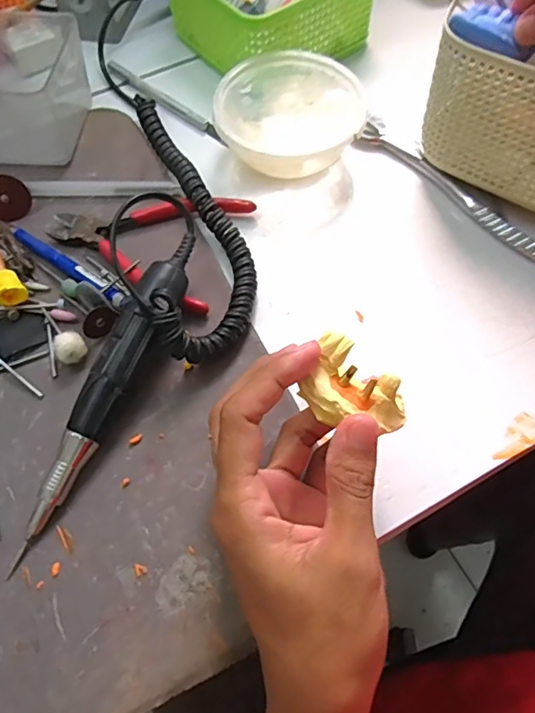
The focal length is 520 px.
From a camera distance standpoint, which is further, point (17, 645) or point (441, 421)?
point (441, 421)

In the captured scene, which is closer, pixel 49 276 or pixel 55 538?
pixel 55 538

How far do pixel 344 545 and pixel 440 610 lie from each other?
2.940ft

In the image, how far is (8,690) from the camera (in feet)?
0.76

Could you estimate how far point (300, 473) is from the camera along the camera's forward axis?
251 mm

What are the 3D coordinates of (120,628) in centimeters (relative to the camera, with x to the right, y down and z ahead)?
(-6.9, 12.7, 24.1)

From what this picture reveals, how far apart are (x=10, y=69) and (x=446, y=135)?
0.36 meters

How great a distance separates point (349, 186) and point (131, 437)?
23.3 centimetres

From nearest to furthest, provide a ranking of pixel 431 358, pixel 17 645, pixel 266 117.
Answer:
pixel 17 645 → pixel 431 358 → pixel 266 117

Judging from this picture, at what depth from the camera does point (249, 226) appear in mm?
354

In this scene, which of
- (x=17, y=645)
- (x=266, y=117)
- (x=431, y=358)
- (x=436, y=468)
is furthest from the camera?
(x=266, y=117)

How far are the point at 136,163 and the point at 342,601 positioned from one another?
1.047ft

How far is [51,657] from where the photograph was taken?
0.776 ft

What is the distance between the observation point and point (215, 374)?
303 millimetres

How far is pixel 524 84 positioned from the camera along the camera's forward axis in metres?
0.28

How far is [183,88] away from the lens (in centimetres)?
41.5

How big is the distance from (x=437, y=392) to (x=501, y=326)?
0.06 meters

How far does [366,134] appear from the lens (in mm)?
386

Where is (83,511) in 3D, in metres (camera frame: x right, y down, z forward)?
(-0.094, 0.080, 0.265)

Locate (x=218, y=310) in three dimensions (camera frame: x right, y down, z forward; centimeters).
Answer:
(-3.1, -2.9, 32.1)

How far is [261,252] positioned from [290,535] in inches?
7.84

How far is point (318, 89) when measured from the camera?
13.87 inches

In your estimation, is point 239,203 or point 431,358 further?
point 239,203
